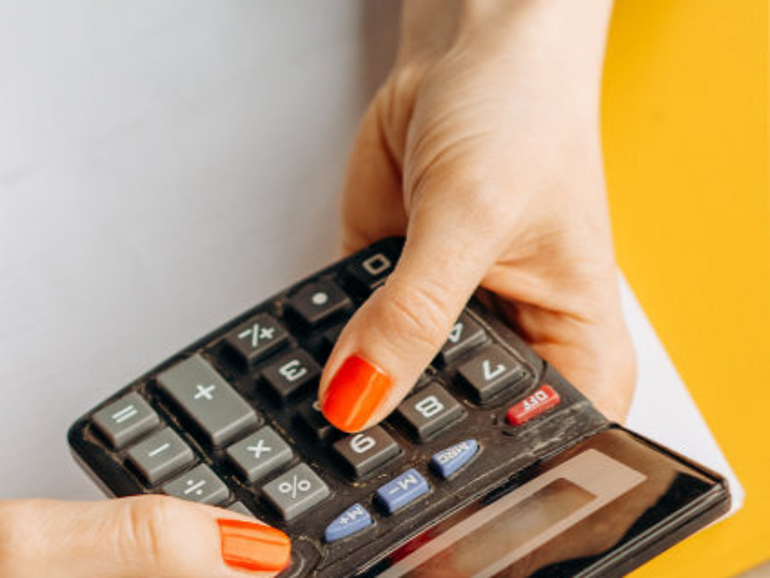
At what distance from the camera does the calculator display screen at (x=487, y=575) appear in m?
0.366 m
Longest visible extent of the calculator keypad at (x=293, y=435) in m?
0.106 m
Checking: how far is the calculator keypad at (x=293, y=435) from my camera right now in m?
0.404 m
